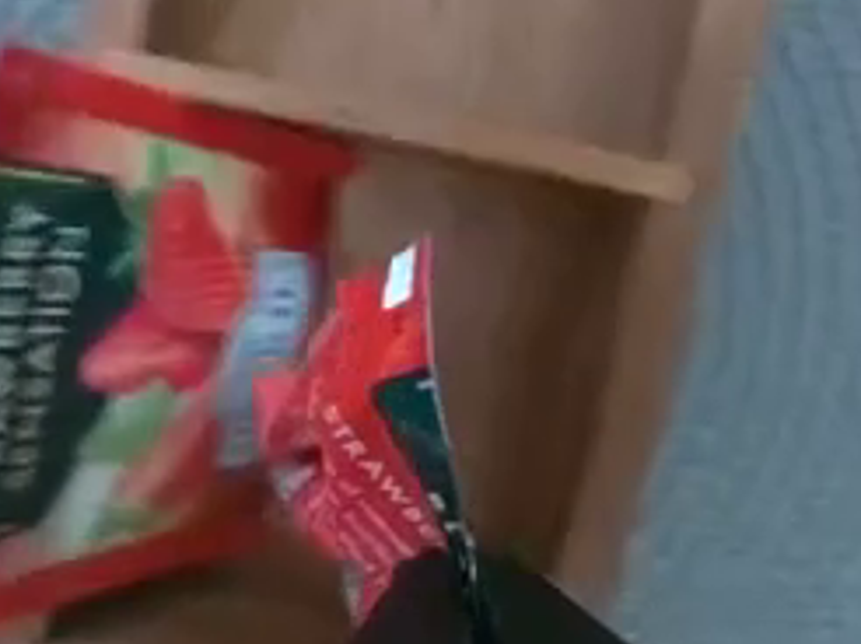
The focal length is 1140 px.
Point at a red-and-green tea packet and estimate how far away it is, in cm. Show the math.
Pixel: (138, 243)
Endpoints: (54, 608), (174, 97)
Size in pixels = √((174 − 54)² + (608 − 97)²) = 525 px
Real size ≈ 6.7 cm
Distance = focal length × real size / size in pixels = 1140 × 6.7 / 525 = 14.5 cm
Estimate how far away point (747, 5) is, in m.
0.179
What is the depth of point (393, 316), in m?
0.123
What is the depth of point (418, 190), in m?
0.180
